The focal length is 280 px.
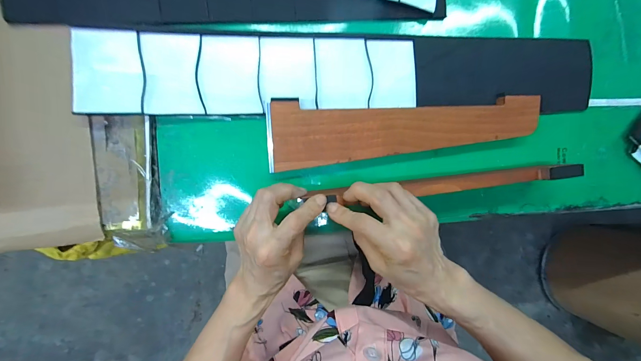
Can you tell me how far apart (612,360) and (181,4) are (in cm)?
199.1

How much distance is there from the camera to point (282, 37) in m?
0.331

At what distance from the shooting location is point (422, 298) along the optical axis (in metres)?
0.253

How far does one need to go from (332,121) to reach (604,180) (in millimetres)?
416

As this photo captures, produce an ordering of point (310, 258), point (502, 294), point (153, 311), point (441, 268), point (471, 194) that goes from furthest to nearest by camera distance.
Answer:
point (502, 294) → point (153, 311) → point (310, 258) → point (471, 194) → point (441, 268)

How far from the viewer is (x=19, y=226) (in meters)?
0.297

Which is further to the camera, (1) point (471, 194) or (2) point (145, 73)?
(1) point (471, 194)

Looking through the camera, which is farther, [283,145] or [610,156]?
[610,156]

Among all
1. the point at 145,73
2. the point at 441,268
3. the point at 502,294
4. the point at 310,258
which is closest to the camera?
the point at 441,268

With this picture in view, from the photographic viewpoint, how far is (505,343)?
0.821ft

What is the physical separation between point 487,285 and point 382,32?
117.4 cm

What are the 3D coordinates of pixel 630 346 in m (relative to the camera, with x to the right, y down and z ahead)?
(1.283, 0.689, 1.145)

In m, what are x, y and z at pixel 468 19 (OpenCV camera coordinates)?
(0.197, -0.214, 0.368)

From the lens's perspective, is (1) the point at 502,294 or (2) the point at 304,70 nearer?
(2) the point at 304,70

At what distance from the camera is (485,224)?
3.719ft

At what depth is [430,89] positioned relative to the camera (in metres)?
0.357

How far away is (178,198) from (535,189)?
1.513ft

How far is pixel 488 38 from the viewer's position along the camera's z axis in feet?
1.217

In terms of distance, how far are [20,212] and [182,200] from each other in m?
0.164

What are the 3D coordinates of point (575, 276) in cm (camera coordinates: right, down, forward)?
(100.5, 37.9, 109.0)

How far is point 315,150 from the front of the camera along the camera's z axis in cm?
32.4

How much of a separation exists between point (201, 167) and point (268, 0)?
21.1 centimetres

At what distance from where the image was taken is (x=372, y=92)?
34.6 centimetres
